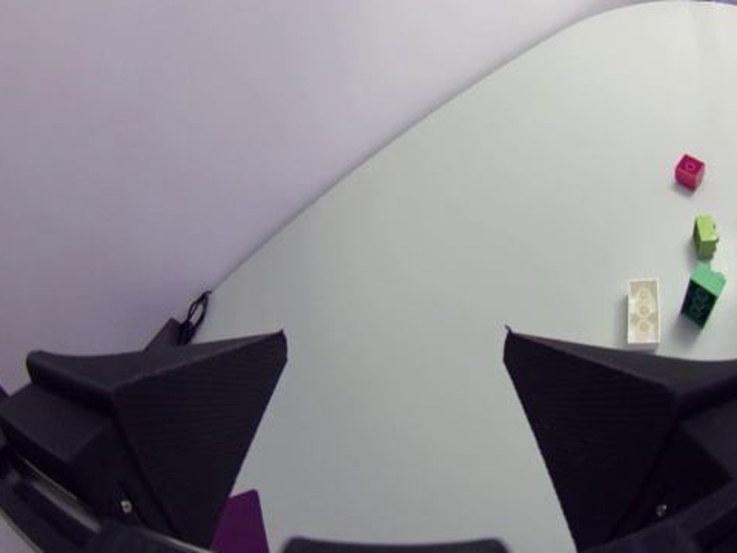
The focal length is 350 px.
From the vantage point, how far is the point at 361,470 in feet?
1.134

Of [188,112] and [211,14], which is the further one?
[188,112]

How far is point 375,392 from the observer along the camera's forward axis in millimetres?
396

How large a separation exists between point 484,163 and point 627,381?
50.7cm

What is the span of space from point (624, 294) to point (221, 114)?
27.91 inches

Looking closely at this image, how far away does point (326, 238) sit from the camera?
2.110 ft

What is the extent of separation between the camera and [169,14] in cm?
42.5

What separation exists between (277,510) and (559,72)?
0.859m

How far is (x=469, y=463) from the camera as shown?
286 mm

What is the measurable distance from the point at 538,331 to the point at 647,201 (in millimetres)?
203

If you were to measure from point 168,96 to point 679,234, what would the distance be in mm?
827

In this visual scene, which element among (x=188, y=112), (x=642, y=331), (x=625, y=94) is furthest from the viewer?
(x=188, y=112)

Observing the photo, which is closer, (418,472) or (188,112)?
(418,472)

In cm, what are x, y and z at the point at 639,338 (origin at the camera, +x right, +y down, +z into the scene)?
(22.9, 5.9, 22.9)

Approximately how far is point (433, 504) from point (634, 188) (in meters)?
0.412

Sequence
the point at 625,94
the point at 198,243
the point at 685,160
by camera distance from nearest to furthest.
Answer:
the point at 685,160, the point at 625,94, the point at 198,243

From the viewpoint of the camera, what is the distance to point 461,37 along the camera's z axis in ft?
1.952

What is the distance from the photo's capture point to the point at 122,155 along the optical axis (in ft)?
1.855

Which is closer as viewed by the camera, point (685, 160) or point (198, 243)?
point (685, 160)

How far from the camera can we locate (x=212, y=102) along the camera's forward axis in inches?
22.33

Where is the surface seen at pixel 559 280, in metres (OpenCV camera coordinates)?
(0.201, 0.007, 0.330)

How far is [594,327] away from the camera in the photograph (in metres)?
0.279

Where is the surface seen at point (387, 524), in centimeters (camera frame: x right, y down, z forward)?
(1.5, 25.5, 29.1)
